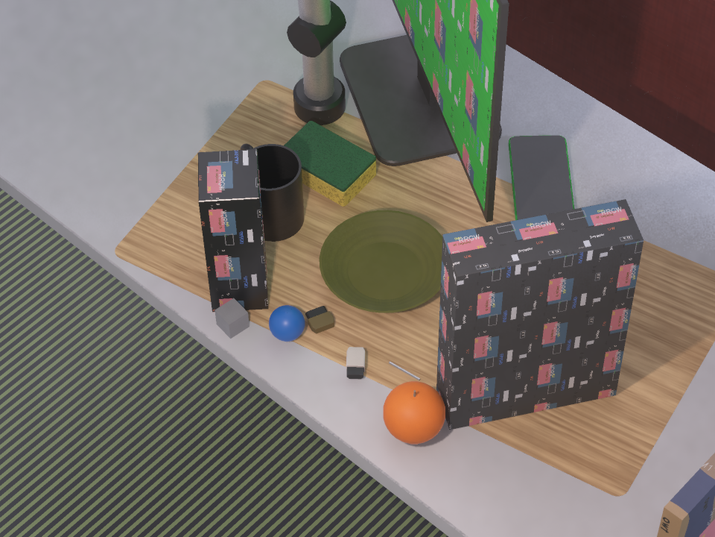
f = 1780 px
From the viewpoint of this photo, the monitor at (436, 87) is two hundred twenty-three centimetres away.
Judging by eye, the box at (535, 312) is one hundred eighty-nine centimetres from the camera.
The estimated depth of the point at (344, 83) from the camera is two hundred thirty-eight centimetres.
The mug at (280, 190) is at a depth of two hundred fourteen centimetres.
From where the picture was taken, the plug at (319, 319) is about two hundred twelve centimetres away.
The camera is separated from the point at (504, 8) by one hundred eighty-six centimetres.
